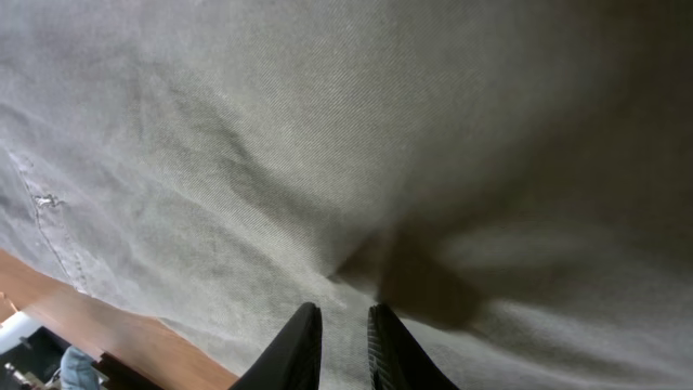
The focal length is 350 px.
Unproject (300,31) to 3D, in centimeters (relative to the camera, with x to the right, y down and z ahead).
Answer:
(-0.9, -3.3, 7.2)

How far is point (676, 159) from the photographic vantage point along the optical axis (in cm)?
5.5

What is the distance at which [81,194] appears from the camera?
15.6cm

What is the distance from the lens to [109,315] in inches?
13.60

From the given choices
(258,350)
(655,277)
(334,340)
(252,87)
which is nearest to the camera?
(655,277)

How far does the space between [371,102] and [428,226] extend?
1.21 inches

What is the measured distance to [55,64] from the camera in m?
0.117

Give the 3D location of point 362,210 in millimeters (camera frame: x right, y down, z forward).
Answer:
(5, 4, 87)

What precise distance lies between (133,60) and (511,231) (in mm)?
107

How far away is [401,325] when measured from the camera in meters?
0.077

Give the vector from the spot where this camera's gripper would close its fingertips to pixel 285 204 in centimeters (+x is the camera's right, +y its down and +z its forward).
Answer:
(-1.6, -3.2, 0.3)

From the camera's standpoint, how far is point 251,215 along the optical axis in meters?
0.105

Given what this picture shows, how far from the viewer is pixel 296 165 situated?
3.57 inches

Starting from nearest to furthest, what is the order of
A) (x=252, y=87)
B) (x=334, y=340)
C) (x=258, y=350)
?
(x=252, y=87) → (x=334, y=340) → (x=258, y=350)

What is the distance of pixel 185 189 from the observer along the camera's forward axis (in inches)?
4.53

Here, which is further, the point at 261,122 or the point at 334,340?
the point at 334,340

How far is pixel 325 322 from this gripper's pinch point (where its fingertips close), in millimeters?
24

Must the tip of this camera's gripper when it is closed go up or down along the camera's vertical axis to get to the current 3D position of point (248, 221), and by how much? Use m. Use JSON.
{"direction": "up", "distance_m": 0.026}

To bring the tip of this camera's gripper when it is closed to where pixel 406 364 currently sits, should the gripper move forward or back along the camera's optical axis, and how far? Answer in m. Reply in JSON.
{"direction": "back", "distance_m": 0.034}

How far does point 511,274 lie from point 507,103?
37mm

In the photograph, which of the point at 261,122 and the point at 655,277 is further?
the point at 261,122

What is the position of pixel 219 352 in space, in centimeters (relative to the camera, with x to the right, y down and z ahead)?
(-6.3, 8.1, 17.8)

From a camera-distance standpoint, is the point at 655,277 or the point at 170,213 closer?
the point at 655,277

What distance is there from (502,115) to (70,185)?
179 millimetres

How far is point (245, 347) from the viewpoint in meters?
0.155

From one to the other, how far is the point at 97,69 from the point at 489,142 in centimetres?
11.5
